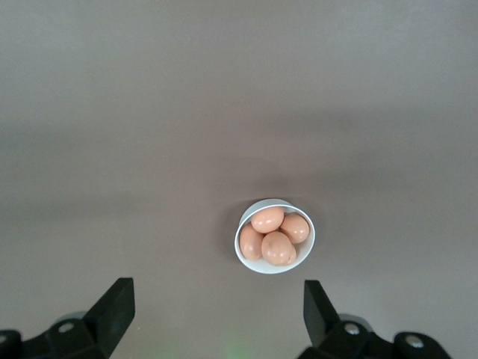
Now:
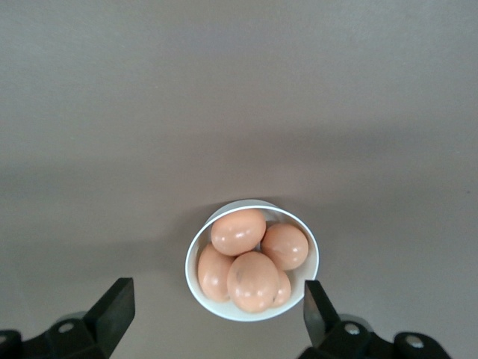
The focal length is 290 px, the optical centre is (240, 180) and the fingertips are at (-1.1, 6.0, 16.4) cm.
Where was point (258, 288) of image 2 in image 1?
[280, 252]
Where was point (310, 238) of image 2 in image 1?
[310, 225]
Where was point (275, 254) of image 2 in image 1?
[289, 233]
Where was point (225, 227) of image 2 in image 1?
[260, 217]
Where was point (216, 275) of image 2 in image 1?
[252, 244]
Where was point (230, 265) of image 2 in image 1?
[262, 238]
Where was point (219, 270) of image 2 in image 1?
[254, 241]
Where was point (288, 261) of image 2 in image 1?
[296, 238]
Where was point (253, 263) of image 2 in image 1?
[277, 238]
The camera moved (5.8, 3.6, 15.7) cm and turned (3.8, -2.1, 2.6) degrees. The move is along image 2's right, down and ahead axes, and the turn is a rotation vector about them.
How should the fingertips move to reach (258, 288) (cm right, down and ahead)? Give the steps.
Same point in image 1: (280, 252)
Lens distortion: small
With the camera's turn undone = (280, 252) rotated by (-3.8, 2.1, -2.6) degrees = (296, 271)
Disparity in x = 296 − 258 = 38 px
Pixels from centre = 296 − 240 = 56 px
Depth = (focal length × move right − pixels from centre × move ahead) ÷ disparity = (290 × 5.8 − 56 × 15.7) ÷ 38 = (1682 − 879.2) ÷ 38 = 802.8 ÷ 38 = 21.1 cm
Right of the camera = (x − centre x) × depth ÷ focal length = (258 − 240) × 21.1 ÷ 290 = 1.3 cm
Down from the camera = (y − centre y) × depth ÷ focal length = (288 − 180) × 21.1 ÷ 290 = 7.9 cm
From the fingertips = (right, down, depth) − fingertips = (1.3, 7.9, 21.1) − (-1.1, 6.0, 16.4) = (2.4, 1.9, 4.7) cm
Would closing now pinch that exact spot? no
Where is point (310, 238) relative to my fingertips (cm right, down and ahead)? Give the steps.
Same point in image 1: (310, 225)
Lens distortion: small, but the shift is too small to rely on once the turn is undone
Depth ≈ 25.7 cm
Right of the camera = (x − centre x) × depth ÷ focal length = (310 − 240) × 25.7 ÷ 290 = 6.2 cm
Down from the camera = (y − centre y) × depth ÷ focal length = (238 − 180) × 25.7 ÷ 290 = 5.1 cm
From the fingertips = (right, down, depth) − fingertips = (6.2, 5.1, 25.7) − (-1.1, 6.0, 16.4) = (7.3, -0.9, 9.3) cm
Would closing now pinch that exact spot? no
